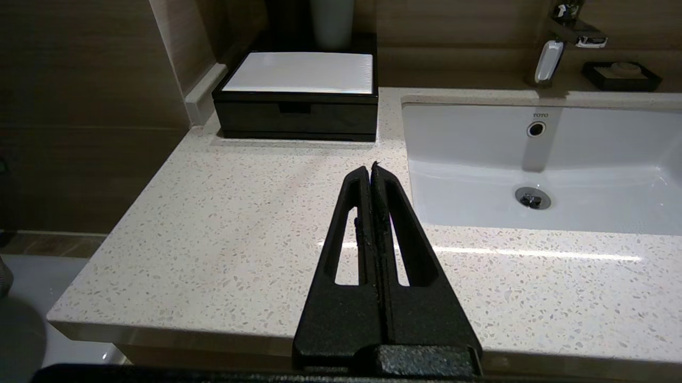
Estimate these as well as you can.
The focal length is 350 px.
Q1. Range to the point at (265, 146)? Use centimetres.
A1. 47.0 centimetres

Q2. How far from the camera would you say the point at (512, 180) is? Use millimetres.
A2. 630 millimetres

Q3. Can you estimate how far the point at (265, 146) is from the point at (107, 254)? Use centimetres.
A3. 22.2 centimetres

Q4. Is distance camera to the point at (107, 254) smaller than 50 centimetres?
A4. yes

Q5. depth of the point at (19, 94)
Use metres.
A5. 0.501 metres

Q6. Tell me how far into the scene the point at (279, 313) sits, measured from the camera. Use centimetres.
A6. 28.7 centimetres

